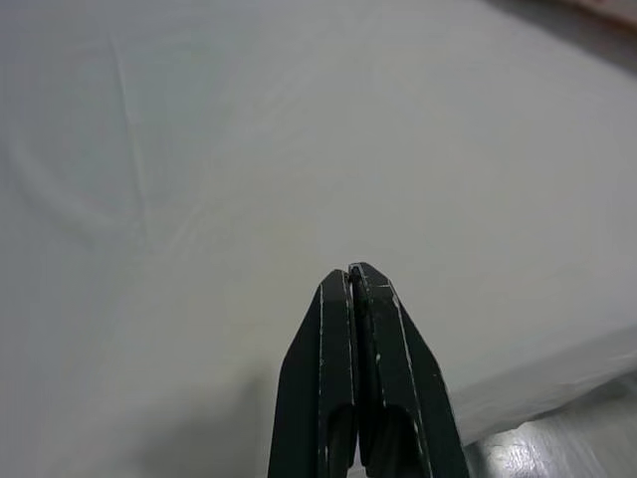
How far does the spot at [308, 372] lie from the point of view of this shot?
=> about 7.2 cm
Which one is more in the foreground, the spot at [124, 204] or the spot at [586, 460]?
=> the spot at [124, 204]
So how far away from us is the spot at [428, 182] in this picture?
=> about 33.4 cm
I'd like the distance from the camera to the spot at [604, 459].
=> about 60.2 cm
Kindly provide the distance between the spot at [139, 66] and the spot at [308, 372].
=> about 59.3 cm
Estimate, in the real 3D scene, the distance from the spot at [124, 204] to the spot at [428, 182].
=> about 30.9 cm
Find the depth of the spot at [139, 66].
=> about 54.4 cm
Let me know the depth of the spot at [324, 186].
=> about 35.9 cm
